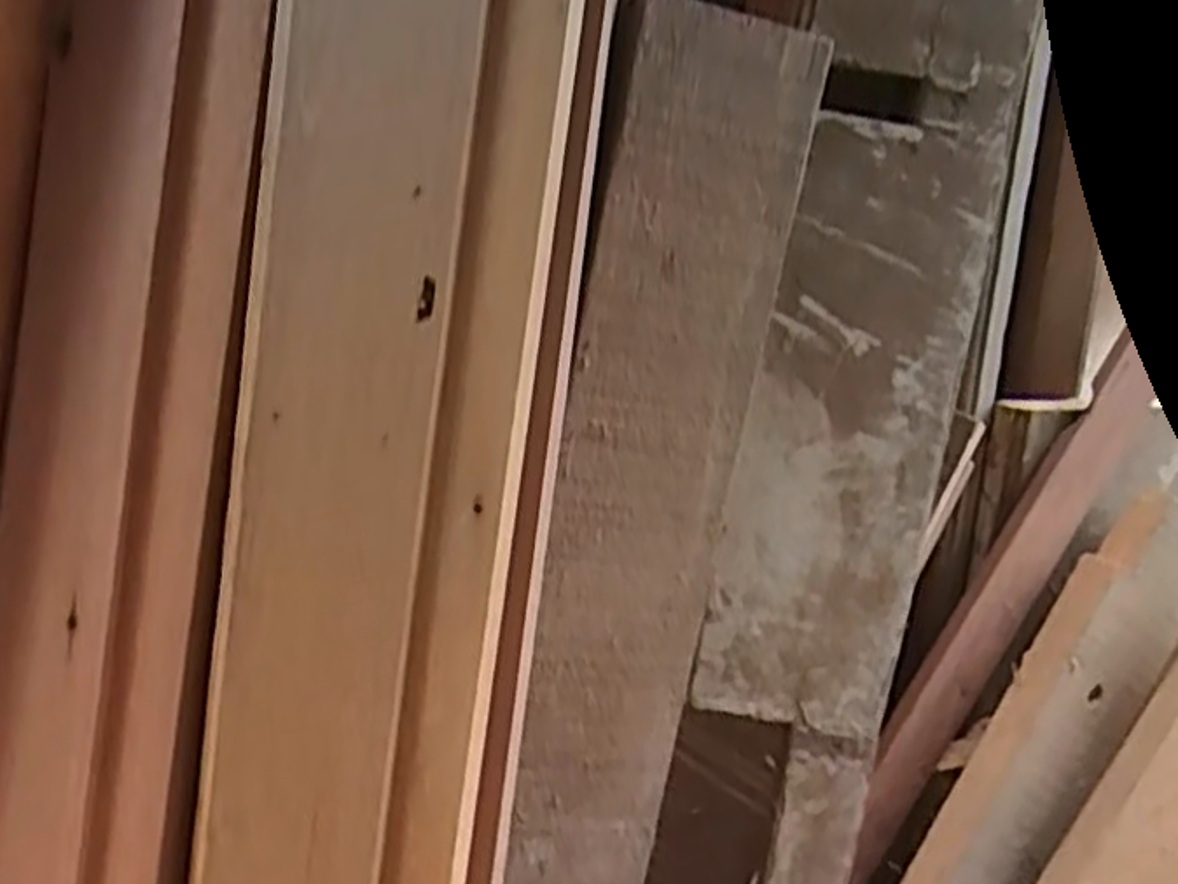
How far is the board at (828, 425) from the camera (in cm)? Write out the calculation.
Opposite edges: (916, 129), (778, 722)
Physical span: about 37.5 cm
Span in pixels = sqrt((916 - 778)^2 + (722 - 129)^2) = 609 px
Focal length: about 1130 px
Distance = focal length * physical span / span in pixels = 1130 * 37.5 / 609 = 69.6 cm
